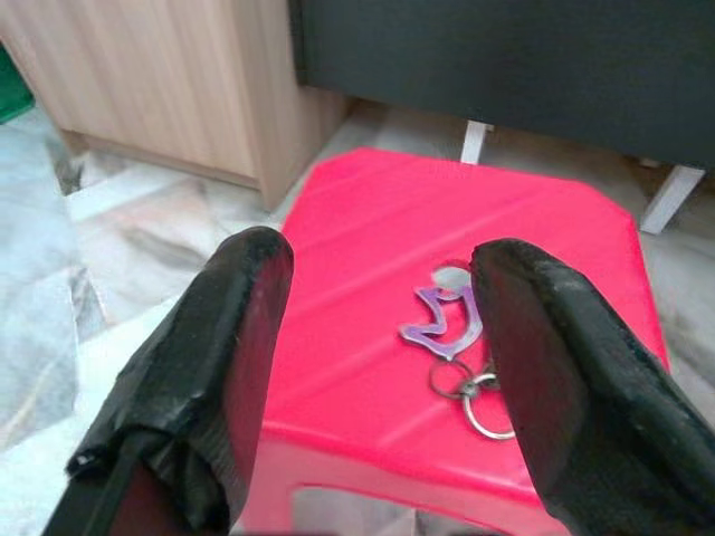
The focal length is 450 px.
How much is the distance from the surface at (354,287) to the red stool seen at (447,336) in cm? Tell me briefly.
Around 6.8 cm.
What depth does the camera see the red stool seen at (447,336) at in cm? Answer in a sentence.
I'd estimate 27.9 cm.
Calculate the distance from the surface at (482,293) to the surface at (240,495). (in cm) Tell me briefly.
Just about 5.9 cm.
From where the camera is, is the surface at (365,240) the more distant one compared to the surface at (242,486)? Return a boolean.
true
Which is nearest the camera out of the surface at (377,292) and the surface at (240,495)? Answer in a sentence.
The surface at (240,495) is closer.
Estimate how far the surface at (242,486) lies from the surface at (102,121) in the physical scene. (in cm) Tell me briefly.
Looks like 109.6 cm.
I need to know: is the surface at (102,121) nearer the camera than the surface at (354,287) is? Return a boolean.
false
Length of the straight line joining the surface at (365,240) and the surface at (377,292) in cm? Answer in a sentence.
I get 4.8 cm.
